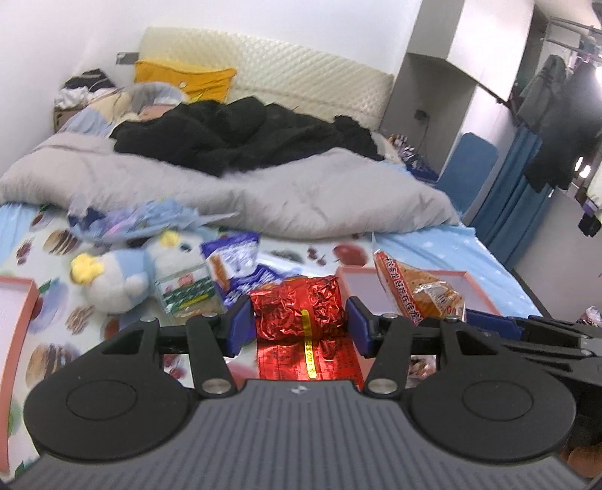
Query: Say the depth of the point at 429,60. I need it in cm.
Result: 160.2 cm, roughly.
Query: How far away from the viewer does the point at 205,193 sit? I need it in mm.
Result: It's about 589 mm away.
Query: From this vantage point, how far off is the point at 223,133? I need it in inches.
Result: Approximately 30.7 in.
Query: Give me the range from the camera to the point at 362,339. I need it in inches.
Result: The camera is 4.3 in from the point at 362,339.
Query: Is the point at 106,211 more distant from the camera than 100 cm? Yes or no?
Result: no
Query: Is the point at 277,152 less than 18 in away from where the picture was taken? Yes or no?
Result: no
